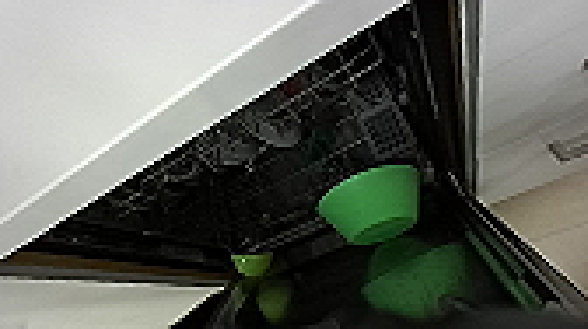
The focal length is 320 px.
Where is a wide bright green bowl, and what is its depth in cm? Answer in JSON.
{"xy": [369, 204], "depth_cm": 55.1}
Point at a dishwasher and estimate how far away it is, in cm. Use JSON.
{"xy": [369, 110], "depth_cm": 65.2}
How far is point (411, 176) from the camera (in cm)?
57.5
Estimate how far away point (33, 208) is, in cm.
23.6
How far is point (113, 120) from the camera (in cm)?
18.7
